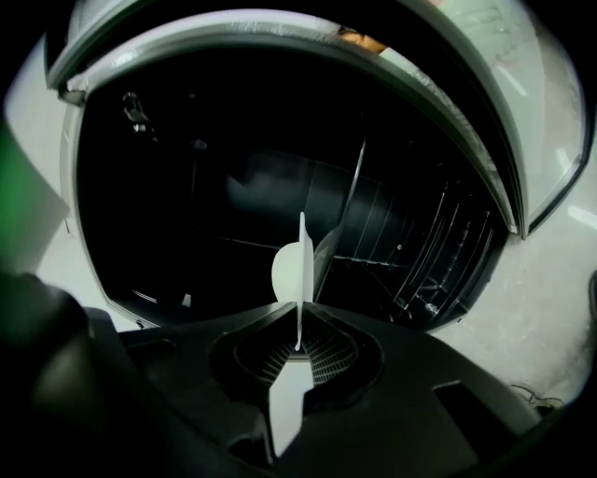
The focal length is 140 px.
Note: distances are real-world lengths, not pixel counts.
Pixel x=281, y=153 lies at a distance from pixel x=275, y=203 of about 5.5 inches.
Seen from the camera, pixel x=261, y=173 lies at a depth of 14.1 inches.
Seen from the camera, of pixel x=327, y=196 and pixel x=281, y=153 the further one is pixel x=327, y=196.
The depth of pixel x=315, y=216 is 16.3 inches.
